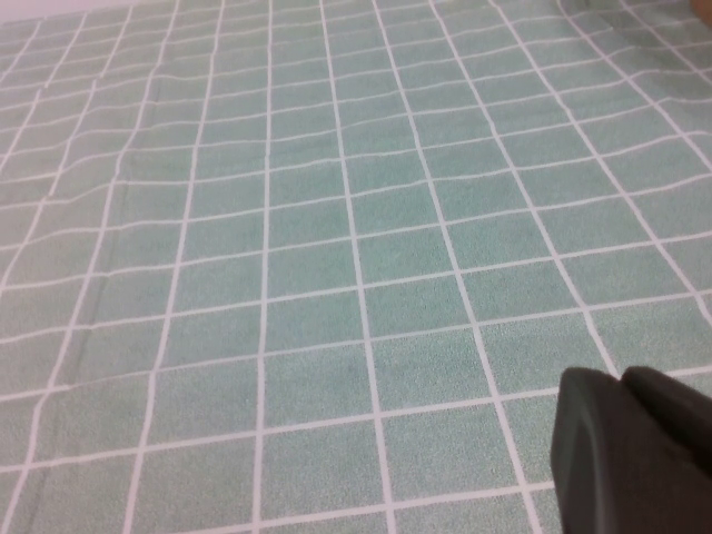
farther-by the spot at [328, 100] vs the bare green checked cloth at pixel [333, 278] = 13.5 cm
farther-by the spot at [379, 108] vs the spot at [19, 244] = 6.1 cm
farther-by the spot at [454, 135] vs the spot at [427, 465] = 16.4 cm
